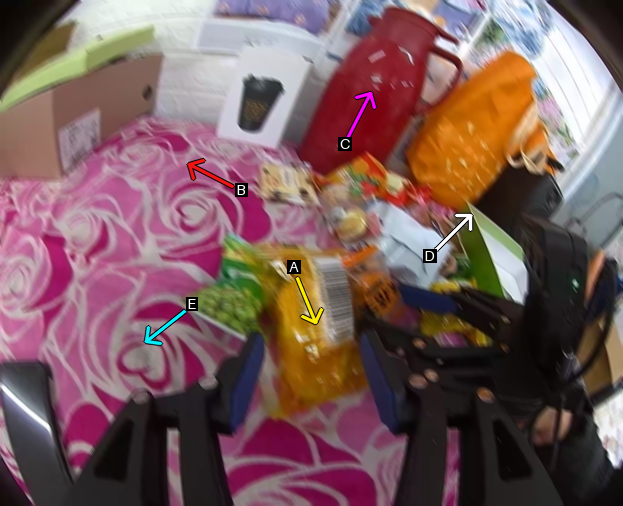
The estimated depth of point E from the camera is 12.4 centimetres.
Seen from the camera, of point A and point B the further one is point B.
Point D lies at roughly 29.2 centimetres from the camera.
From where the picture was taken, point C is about 23.7 centimetres away.
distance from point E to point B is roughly 19.3 centimetres
